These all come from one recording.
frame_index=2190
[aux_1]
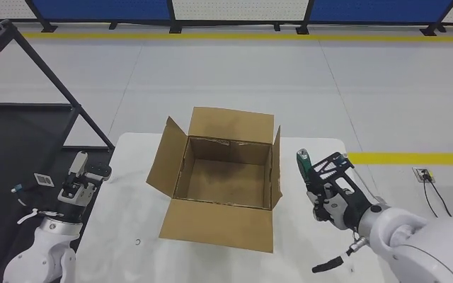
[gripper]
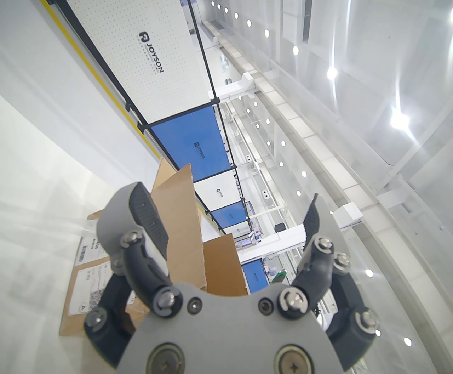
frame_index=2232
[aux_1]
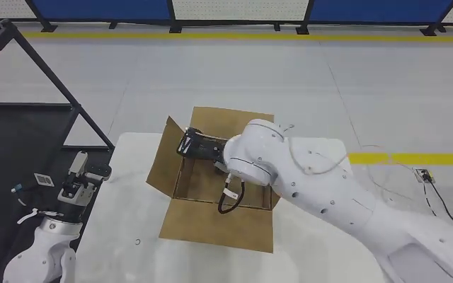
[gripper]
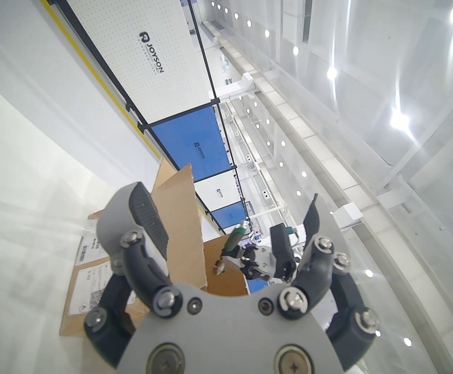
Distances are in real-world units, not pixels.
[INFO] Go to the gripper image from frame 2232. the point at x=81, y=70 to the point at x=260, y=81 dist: 1079 cm
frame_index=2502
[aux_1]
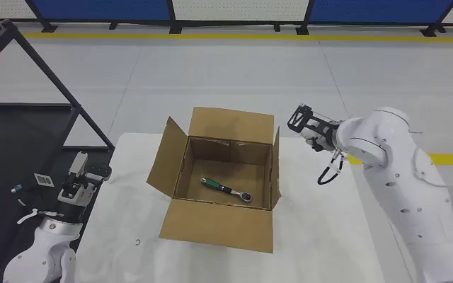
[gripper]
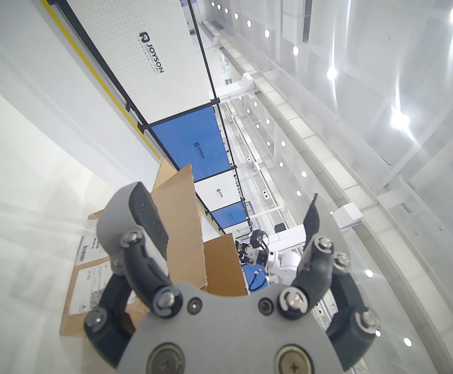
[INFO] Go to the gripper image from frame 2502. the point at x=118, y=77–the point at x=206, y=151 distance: 159 cm
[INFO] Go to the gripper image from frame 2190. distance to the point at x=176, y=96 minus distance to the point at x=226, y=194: -209 cm
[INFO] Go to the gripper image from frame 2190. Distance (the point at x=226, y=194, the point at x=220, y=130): 187 cm
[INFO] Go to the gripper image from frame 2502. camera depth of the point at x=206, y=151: 303 cm
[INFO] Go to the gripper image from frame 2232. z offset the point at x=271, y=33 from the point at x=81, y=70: 753 cm
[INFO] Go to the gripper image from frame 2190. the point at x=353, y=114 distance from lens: 719 cm
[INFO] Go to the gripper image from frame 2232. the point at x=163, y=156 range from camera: 289 cm
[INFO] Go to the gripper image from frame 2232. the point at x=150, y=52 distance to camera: 174 cm
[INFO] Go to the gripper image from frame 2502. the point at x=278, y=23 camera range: 808 cm
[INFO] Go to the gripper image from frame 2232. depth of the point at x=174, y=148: 282 cm
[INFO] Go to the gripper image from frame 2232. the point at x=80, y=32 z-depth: 144 cm
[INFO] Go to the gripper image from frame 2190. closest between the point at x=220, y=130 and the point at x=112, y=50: the point at x=112, y=50
